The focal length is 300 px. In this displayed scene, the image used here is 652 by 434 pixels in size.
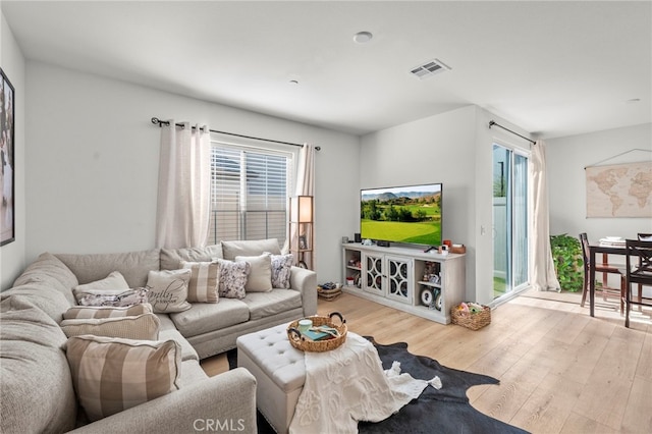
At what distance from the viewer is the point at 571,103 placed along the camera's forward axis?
135 inches

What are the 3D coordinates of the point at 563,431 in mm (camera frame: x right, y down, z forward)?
(1377, 1242, 1719)

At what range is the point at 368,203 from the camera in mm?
4395

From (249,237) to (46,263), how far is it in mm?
1933

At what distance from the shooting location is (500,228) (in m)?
4.22

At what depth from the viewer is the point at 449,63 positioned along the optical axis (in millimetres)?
2492

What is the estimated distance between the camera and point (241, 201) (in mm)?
3742

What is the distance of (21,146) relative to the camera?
2355 millimetres

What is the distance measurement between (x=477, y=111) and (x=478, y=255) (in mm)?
1688

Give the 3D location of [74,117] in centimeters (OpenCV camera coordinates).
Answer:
(-224, -89, 265)

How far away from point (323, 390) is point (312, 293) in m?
1.54

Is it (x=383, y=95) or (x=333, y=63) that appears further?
(x=383, y=95)

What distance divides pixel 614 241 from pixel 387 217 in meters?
2.80

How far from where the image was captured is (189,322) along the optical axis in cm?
235

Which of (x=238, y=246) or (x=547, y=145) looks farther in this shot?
(x=547, y=145)

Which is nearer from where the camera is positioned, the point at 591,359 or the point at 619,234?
the point at 591,359

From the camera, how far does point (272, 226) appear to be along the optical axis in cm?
402

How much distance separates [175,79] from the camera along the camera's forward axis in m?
2.81

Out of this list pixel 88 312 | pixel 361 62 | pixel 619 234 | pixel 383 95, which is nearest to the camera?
pixel 88 312

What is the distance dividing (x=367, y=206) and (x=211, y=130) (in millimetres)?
2326

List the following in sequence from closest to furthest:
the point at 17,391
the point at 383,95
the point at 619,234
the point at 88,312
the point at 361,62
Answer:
the point at 17,391
the point at 88,312
the point at 361,62
the point at 383,95
the point at 619,234

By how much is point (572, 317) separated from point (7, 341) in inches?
187

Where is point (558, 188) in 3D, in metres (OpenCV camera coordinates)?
(3.93, -0.47, 5.01)
